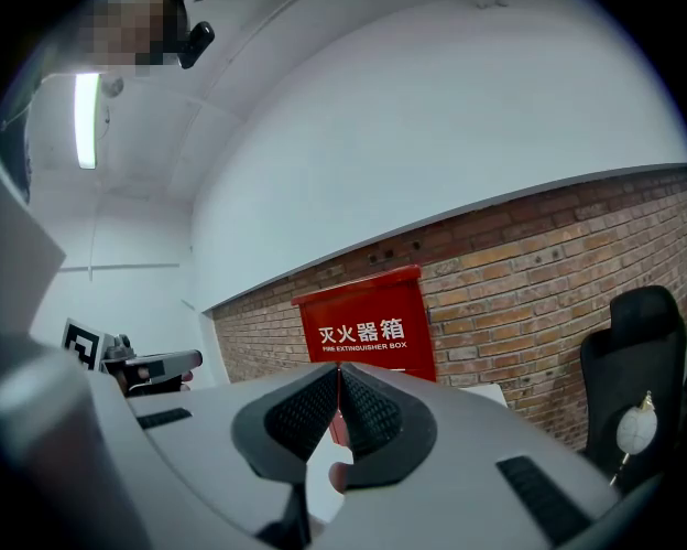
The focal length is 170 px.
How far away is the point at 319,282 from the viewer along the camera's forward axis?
86.6 centimetres

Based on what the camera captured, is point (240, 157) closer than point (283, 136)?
No

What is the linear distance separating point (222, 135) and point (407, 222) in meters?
1.99

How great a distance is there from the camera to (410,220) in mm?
523

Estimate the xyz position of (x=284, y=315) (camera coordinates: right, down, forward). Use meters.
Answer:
(-0.375, 0.260, 1.013)

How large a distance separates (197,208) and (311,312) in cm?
243.7

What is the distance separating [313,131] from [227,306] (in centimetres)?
166.2

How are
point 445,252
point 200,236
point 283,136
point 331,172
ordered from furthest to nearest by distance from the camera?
1. point 200,236
2. point 283,136
3. point 331,172
4. point 445,252

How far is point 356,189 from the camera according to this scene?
2.020ft

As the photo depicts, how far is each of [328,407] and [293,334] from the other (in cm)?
98.0

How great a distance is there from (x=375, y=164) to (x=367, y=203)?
0.530 ft

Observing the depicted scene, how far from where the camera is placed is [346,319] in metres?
0.39

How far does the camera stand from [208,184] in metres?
1.50

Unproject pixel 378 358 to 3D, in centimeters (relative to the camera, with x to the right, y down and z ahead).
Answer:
(7.8, 19.0, 35.0)

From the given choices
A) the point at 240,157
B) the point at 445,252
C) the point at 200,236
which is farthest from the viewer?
the point at 200,236

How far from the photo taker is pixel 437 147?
1.461 ft

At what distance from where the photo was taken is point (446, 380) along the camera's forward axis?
550 mm

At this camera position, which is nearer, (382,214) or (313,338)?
(313,338)

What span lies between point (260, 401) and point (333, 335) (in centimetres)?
36.2

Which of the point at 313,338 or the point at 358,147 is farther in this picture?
the point at 358,147

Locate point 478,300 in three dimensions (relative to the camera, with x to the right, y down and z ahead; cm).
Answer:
(48.8, 9.4, 50.2)

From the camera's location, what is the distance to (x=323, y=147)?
0.69 meters

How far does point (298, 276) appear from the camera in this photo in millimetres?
940
